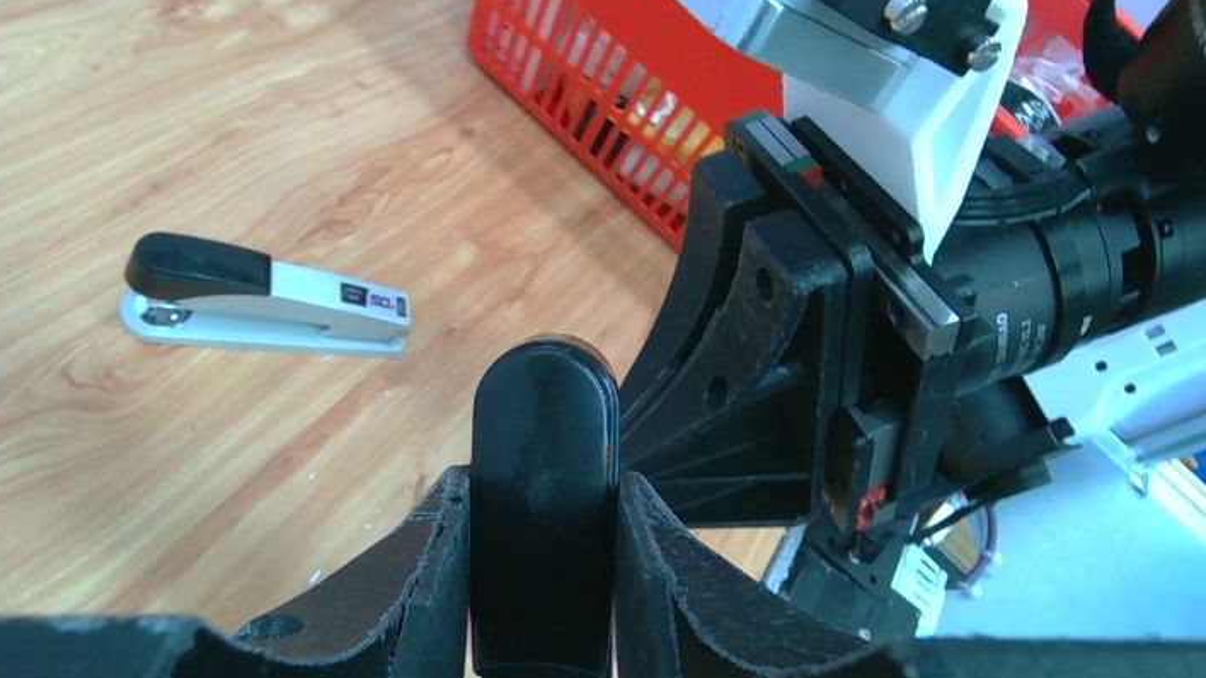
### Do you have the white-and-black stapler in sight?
yes

